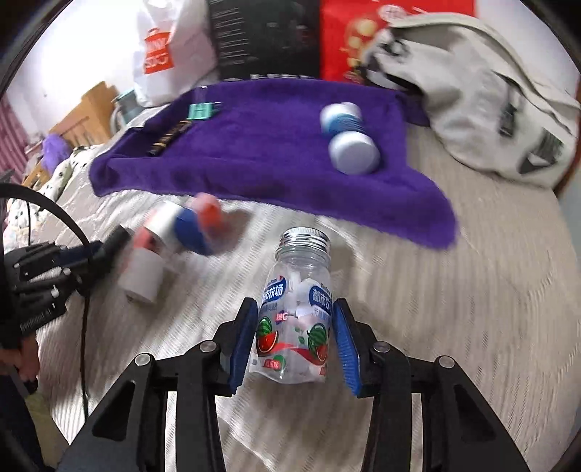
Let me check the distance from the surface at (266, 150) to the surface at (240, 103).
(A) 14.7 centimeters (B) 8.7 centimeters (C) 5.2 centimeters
A
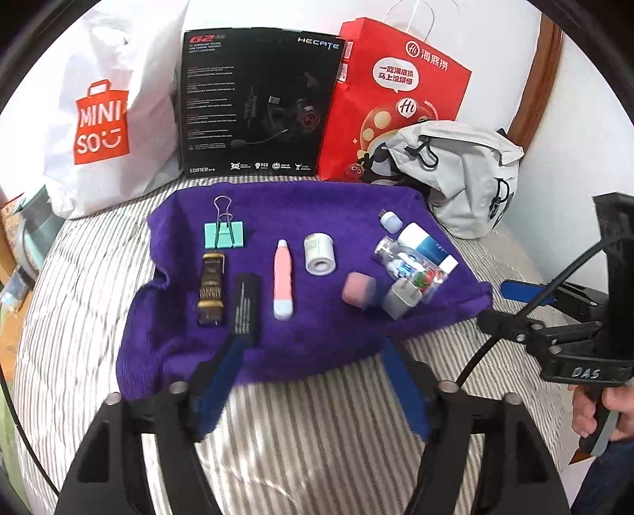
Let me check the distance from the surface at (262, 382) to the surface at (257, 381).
0.4 centimeters
